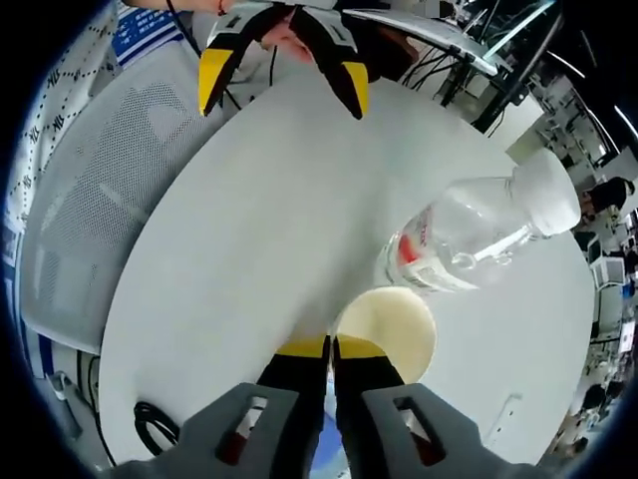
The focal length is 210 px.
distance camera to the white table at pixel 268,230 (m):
0.20
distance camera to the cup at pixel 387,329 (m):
0.11
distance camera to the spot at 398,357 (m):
0.10
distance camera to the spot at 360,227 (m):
0.21
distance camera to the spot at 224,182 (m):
0.21
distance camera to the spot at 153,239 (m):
0.18
